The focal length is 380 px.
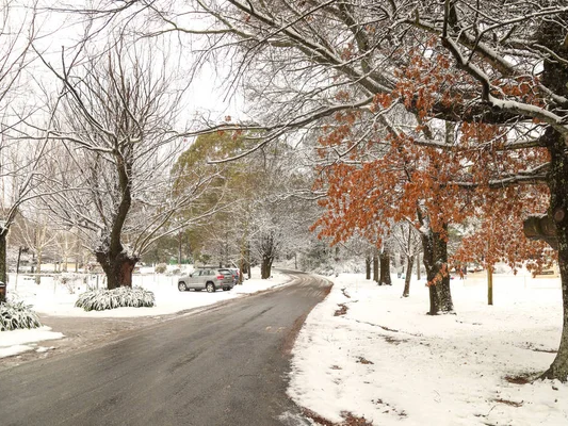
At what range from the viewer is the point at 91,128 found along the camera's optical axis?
13723mm

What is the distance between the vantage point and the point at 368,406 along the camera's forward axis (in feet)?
15.5

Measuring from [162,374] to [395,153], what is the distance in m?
5.26

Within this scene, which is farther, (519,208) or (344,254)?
(344,254)

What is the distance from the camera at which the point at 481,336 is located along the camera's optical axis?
30.3 feet

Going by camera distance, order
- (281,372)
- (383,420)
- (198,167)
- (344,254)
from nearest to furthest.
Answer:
(383,420) → (281,372) → (198,167) → (344,254)

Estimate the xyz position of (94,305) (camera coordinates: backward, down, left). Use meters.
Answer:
(-13.99, 3.32, 6.81)

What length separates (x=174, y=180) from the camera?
1584 centimetres

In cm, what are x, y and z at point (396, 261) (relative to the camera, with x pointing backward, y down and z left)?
(-5124, 656, -1532)

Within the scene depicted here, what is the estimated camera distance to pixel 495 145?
574cm

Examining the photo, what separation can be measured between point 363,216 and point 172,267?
4719 cm

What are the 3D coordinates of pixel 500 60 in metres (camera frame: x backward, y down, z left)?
(-5.24, -2.14, -3.02)

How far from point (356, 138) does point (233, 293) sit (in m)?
17.2

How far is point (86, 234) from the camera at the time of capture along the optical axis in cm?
1623

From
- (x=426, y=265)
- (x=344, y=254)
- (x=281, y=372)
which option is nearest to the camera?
(x=281, y=372)

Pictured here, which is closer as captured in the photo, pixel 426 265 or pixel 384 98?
pixel 384 98

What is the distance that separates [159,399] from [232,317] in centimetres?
794

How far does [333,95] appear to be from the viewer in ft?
28.4

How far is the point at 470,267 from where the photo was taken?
147ft

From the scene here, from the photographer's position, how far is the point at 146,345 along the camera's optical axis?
27.7 feet

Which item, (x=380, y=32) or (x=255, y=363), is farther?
(x=255, y=363)

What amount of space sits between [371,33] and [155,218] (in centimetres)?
1270

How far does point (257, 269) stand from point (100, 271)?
28491 mm
